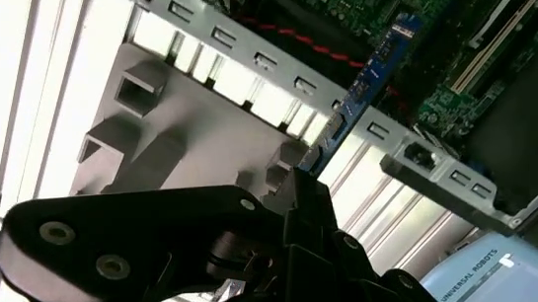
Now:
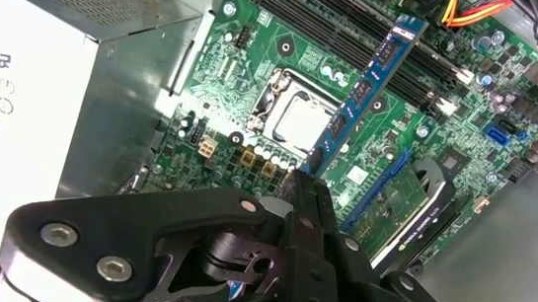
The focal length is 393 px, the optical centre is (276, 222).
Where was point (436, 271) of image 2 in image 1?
[533, 72]
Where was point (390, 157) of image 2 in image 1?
out of view
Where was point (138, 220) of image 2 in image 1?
on the gripper
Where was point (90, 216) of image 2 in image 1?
on the gripper
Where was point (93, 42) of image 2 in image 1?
out of view
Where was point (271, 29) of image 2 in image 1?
out of view
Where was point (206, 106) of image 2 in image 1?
out of view
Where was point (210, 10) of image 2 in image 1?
out of view
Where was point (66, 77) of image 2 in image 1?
out of view
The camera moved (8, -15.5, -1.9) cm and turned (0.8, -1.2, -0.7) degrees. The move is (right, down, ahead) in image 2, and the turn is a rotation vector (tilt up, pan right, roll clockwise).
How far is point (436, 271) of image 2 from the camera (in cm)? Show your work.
Match in image 1: (533, 72)
Lens distortion: small
Without the rotation = (533, 72) rotated by (-0.8, 1.2, 0.7) degrees = (545, 79)
Shift in y = 79 - 271 = -192 px
Pixels from centre = 79 - 222 = -143 px
Depth = (focal length * move down - pixels from centre * move ahead) / shift = (393 * (-15.5) - (-143) * (-1.9)) / (-192) = (-6091.5 - 271.7) / (-192) = -6363.2 / (-192) = 33.1 cm
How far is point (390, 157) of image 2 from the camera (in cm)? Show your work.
Match in image 1: out of view, so can't triangulate
Depth: about 29.4 cm
